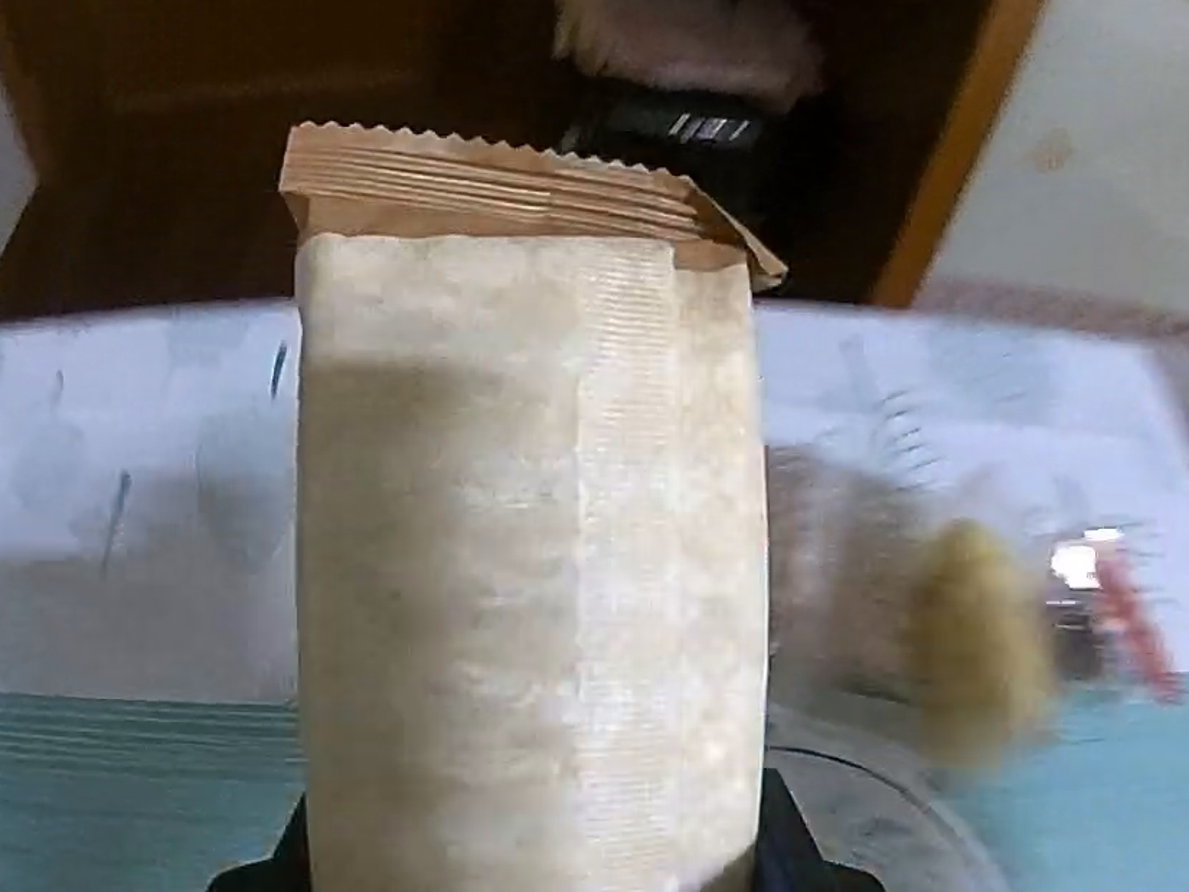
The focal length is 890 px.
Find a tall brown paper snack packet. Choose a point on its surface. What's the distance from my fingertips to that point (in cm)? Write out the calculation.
Where the fingertips would meet: at (531, 799), depth: about 13.1 cm
Tall brown paper snack packet: at (533, 631), depth: about 9.1 cm
Forward = object depth - fingertip depth = 9.1 - 13.1 = -4.0 cm
Right of the fingertips: about 0.0 cm
Down from the fingertips: about -2.8 cm
Distance = sqrt(forward^2 + right^2 + down^2) = sqrt((-4.0)^2 + 0.0^2 + (-2.8)^2) = 4.9 cm
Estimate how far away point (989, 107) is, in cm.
63.6
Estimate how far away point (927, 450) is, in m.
0.37
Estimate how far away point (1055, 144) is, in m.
0.68
